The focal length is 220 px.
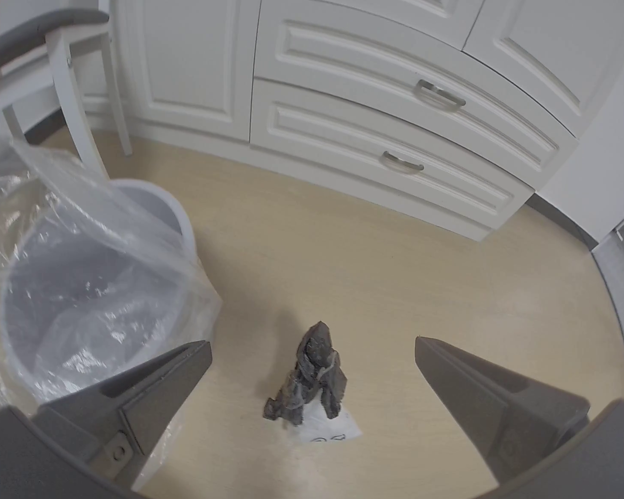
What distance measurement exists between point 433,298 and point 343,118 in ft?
1.547

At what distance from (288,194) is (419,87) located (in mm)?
406

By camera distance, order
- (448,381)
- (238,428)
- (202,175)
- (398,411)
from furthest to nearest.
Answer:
(202,175) → (398,411) → (238,428) → (448,381)

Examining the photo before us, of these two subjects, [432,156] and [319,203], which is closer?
[432,156]

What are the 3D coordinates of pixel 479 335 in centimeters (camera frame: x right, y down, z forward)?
(41.0, 21.8, 45.2)

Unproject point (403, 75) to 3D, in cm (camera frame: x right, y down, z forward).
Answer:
(18.3, -33.8, 34.0)

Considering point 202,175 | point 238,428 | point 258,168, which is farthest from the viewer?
point 258,168

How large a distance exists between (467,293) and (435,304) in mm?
131

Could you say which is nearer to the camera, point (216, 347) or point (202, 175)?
point (216, 347)

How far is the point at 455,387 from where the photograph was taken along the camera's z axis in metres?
0.065

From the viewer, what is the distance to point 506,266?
0.624m

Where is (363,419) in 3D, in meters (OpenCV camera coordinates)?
(0.088, 0.289, 0.321)

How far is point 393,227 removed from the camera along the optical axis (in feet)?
1.970

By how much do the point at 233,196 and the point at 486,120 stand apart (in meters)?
0.627

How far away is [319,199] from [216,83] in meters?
0.404

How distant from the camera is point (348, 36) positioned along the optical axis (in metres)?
0.305

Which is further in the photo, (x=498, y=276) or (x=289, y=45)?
(x=498, y=276)

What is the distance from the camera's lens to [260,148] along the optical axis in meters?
0.570

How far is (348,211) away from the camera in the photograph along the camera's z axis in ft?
1.962

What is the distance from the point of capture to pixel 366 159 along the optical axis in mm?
523

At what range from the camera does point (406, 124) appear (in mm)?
422

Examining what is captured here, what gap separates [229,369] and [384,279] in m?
0.365

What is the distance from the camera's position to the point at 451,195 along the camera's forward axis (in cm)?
53.4
